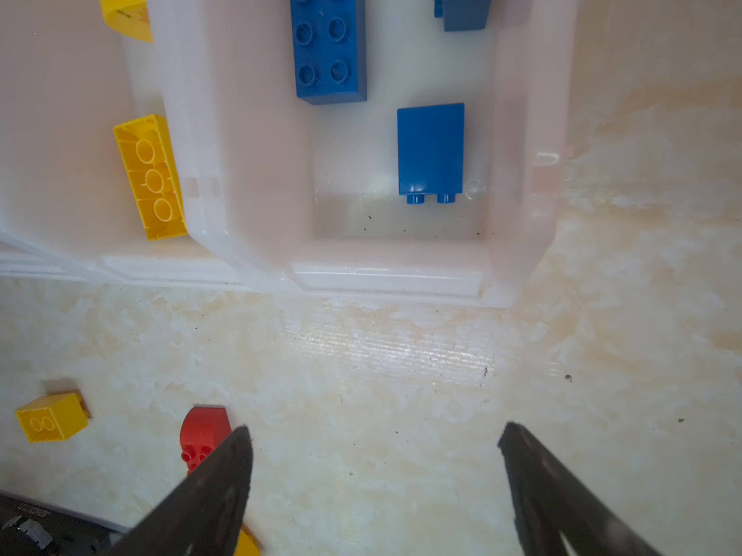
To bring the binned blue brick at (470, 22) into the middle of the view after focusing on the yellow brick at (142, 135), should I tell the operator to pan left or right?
Right.

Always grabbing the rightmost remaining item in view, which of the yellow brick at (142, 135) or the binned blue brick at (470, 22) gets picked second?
The yellow brick.

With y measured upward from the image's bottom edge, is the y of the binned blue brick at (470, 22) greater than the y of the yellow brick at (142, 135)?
Yes.

